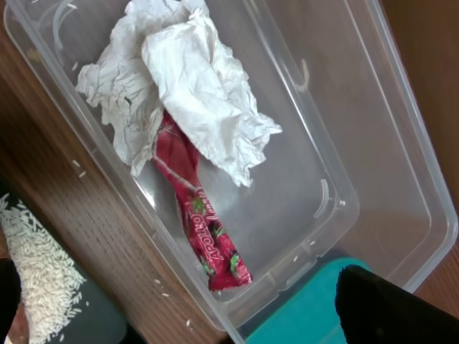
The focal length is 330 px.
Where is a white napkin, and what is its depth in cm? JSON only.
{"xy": [165, 57], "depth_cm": 21.8}
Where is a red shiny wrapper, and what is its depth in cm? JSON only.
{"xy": [176, 154], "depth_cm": 24.4}
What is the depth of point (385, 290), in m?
0.076
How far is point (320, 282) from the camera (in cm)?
33.7
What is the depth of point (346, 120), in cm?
28.3
